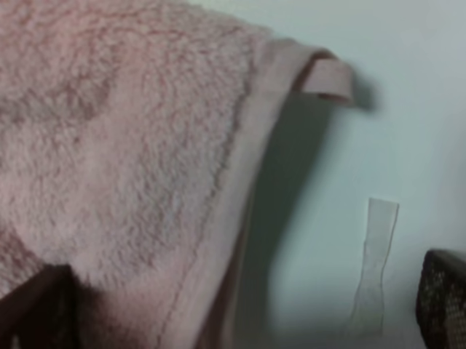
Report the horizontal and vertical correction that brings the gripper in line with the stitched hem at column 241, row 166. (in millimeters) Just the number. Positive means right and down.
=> (-2, -42)
